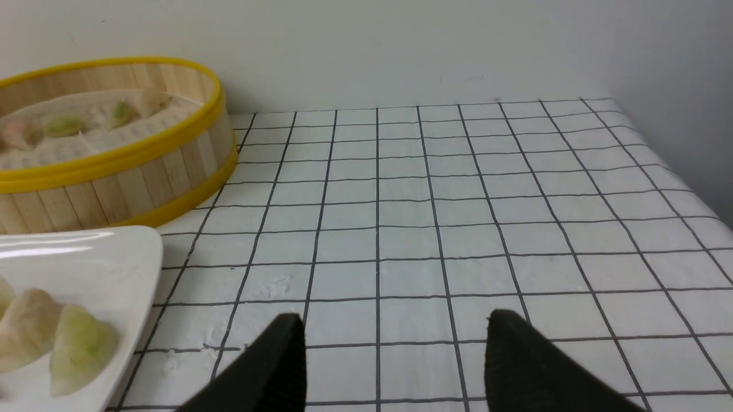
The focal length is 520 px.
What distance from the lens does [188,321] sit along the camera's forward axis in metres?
0.319

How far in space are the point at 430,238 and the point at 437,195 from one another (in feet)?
0.199

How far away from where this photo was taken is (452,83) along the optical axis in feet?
1.897

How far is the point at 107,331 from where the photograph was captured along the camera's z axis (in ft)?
0.969

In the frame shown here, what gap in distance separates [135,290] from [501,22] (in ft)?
1.417

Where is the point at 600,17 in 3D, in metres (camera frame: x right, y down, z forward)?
(0.238, -0.201, 0.537)

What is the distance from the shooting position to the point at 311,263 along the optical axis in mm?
362

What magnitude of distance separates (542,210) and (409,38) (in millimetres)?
249

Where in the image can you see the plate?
[115, 258]

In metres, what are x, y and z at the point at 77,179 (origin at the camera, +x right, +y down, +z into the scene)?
(-0.199, -0.022, 0.355)

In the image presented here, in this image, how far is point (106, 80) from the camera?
22.00 inches

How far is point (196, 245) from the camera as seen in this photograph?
0.381m

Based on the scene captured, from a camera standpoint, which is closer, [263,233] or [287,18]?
[263,233]

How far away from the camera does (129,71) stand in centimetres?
55.6

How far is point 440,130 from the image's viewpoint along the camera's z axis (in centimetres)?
53.5

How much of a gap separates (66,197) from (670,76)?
1.962 ft

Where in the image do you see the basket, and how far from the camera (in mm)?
[115,183], 371 mm

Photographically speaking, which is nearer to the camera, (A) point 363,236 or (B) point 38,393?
(B) point 38,393

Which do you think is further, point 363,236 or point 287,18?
point 287,18
